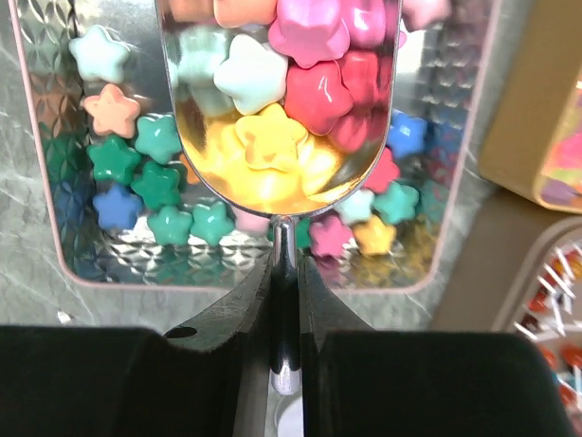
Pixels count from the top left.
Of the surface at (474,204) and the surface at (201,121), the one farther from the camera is the surface at (474,204).
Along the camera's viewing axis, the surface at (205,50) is 4.4 inches out.
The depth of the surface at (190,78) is 4.4 inches.
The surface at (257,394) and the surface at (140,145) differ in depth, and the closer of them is the surface at (257,394).
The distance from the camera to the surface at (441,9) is 6.7 inches.
